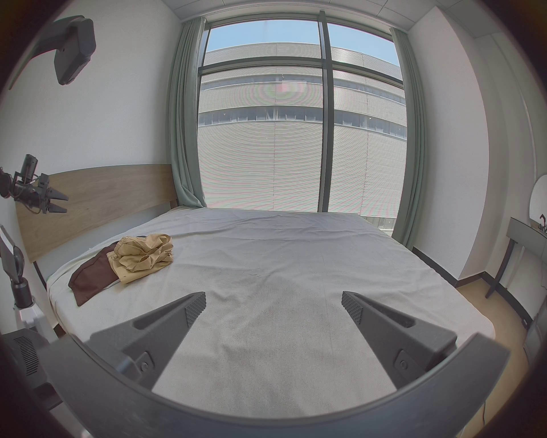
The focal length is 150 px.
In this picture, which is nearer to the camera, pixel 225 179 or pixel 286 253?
pixel 286 253

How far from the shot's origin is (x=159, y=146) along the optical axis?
120.1cm

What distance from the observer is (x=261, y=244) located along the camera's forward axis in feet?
2.508

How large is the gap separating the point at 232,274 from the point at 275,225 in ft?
1.901

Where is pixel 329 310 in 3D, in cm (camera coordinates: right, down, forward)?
(15.9, 25.8, 36.3)

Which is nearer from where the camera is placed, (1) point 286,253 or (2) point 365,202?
(1) point 286,253

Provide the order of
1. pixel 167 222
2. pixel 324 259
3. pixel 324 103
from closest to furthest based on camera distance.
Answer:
pixel 324 259 → pixel 167 222 → pixel 324 103

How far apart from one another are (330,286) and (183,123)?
1.806 m

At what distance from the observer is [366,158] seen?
128.7 centimetres

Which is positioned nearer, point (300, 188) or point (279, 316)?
point (279, 316)

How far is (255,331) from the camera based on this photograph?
12.20 inches

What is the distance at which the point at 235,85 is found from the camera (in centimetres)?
122.6

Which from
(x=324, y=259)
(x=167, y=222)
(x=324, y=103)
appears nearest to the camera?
(x=324, y=259)

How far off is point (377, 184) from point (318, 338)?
159.5 cm

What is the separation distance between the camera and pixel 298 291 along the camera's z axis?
445 millimetres

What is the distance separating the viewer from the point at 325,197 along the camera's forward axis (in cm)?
142.7

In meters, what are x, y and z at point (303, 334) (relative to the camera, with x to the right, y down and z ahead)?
(0.073, 0.280, 0.298)

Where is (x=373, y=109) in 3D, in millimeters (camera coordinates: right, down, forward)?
(1044, -1144, 1134)

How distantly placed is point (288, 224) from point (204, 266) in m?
0.663

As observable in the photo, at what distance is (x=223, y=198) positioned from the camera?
155.6cm

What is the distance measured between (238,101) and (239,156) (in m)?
0.610

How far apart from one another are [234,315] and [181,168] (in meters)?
1.491

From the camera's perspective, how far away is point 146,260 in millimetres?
461
